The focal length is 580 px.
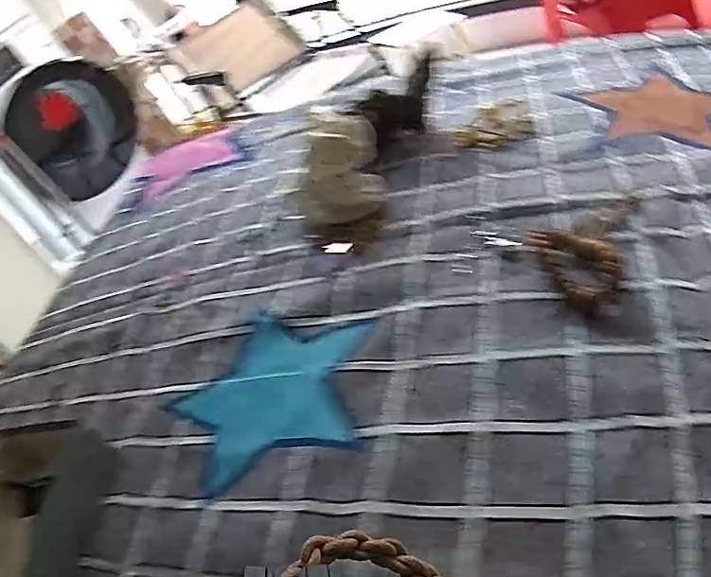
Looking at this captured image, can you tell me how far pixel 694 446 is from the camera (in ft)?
0.646

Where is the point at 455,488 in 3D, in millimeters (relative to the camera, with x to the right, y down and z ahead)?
(42, 79, 225)

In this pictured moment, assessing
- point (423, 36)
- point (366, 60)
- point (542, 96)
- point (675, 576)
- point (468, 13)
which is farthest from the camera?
point (468, 13)

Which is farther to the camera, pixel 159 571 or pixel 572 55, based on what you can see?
pixel 572 55

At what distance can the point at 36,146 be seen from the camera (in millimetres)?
1611

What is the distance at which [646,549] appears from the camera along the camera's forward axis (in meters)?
0.176

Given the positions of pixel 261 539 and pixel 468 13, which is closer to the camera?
pixel 261 539

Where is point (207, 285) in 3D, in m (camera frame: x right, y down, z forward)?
(-0.106, -0.004, 0.416)

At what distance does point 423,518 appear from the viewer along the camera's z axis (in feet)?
0.721

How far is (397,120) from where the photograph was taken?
443 millimetres

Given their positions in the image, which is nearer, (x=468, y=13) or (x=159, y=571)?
(x=159, y=571)

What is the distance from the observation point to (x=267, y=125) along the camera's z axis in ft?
2.045

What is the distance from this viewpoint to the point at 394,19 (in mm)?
2016

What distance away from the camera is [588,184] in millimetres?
336

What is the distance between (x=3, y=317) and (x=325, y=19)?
1.333 m

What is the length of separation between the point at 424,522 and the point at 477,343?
0.094 m

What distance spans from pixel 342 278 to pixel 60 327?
0.286m

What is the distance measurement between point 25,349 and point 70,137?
1.539 metres

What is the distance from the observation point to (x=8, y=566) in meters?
0.281

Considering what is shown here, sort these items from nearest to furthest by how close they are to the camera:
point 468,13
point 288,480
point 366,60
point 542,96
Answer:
point 288,480, point 542,96, point 366,60, point 468,13

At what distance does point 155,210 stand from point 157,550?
402 mm

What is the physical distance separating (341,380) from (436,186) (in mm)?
167

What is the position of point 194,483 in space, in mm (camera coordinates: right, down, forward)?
(-83, 99, 280)
